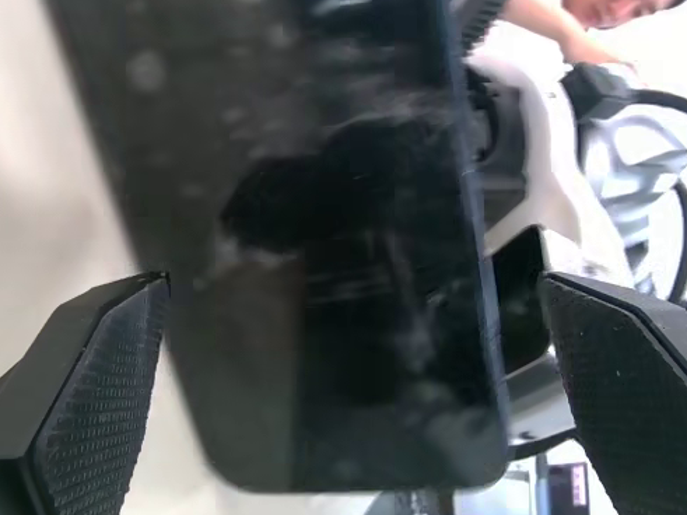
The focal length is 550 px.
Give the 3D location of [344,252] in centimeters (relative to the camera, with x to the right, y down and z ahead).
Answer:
(0.0, -0.1, 10.9)

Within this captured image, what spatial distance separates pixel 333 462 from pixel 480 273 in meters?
0.058

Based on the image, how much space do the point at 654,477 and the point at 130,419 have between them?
0.071 meters

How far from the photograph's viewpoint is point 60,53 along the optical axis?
0.100 metres

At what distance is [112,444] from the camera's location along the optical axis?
2.87 inches

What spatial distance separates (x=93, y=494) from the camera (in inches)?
2.60

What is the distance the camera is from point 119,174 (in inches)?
4.27

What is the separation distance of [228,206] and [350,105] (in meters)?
0.031

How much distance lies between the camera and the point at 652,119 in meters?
0.196

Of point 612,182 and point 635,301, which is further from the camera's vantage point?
point 612,182

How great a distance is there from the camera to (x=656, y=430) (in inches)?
2.83

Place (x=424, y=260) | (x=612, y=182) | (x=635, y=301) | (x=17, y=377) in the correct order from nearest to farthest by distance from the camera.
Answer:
(x=17, y=377)
(x=635, y=301)
(x=424, y=260)
(x=612, y=182)

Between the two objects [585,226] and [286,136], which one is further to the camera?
[585,226]

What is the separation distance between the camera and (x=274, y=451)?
13.2 cm

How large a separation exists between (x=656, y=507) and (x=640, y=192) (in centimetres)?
15.3

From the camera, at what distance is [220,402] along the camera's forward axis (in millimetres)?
128

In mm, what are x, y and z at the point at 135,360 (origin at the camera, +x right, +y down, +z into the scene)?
(-32, 16, 82)

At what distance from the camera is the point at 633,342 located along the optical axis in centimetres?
7.7

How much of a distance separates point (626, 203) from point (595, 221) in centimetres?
5.8

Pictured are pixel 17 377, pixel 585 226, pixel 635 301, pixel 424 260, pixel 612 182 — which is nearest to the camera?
pixel 17 377

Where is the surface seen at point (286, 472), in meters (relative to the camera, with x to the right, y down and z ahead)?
(-0.014, 0.052, 0.135)

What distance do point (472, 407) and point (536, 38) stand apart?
0.436 feet

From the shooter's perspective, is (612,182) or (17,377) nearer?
(17,377)
